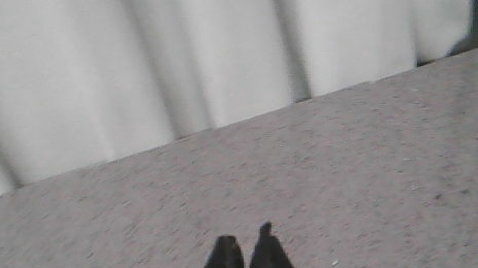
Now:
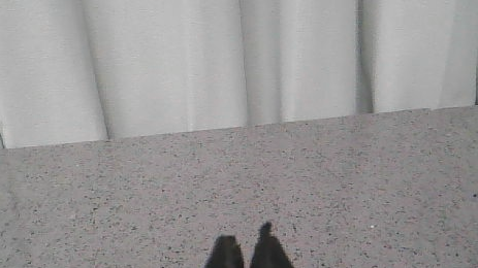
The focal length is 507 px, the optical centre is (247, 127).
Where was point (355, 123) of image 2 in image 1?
[293, 116]
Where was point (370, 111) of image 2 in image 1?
[306, 95]
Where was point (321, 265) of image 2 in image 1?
out of view
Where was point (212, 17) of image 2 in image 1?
[101, 37]
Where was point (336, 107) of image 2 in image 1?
[269, 102]
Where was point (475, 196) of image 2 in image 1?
[434, 194]
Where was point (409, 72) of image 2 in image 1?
[342, 48]
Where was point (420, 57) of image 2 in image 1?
[351, 30]
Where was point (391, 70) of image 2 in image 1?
[322, 50]
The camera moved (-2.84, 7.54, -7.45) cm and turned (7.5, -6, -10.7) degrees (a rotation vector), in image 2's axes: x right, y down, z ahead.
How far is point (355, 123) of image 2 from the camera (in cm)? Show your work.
Same point in image 1: (293, 116)
Lens distortion: small
Without the rotation = (293, 116) rotated by (-7.5, 6, 10.7) degrees = (343, 197)
Parallax in y = 197 − 123 = 74 px
Pixels from centre = 197 − 127 = 70 px
Depth = (focal length × move down − pixels from centre × move ahead) ÷ parallax = (507 × 7.54 − 70 × (-7.45)) ÷ 74 = (3822.78 − (-521.5)) ÷ 74 = 4344.28 ÷ 74 = 58.7 cm
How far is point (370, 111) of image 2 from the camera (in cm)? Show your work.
Same point in image 1: (306, 95)
Lens distortion: small
Without the rotation = (306, 95) rotated by (-7.5, 6, 10.7) degrees = (359, 178)
Parallax in y = 178 − 111 = 67 px
Pixels from centre = 178 − 127 = 51 px
Depth = (focal length × move down − pixels from centre × move ahead) ÷ parallax = (507 × 7.54 − 51 × (-7.45)) ÷ 67 = (3822.78 − (-379.95)) ÷ 67 = 4202.73 ÷ 67 = 62.7 cm
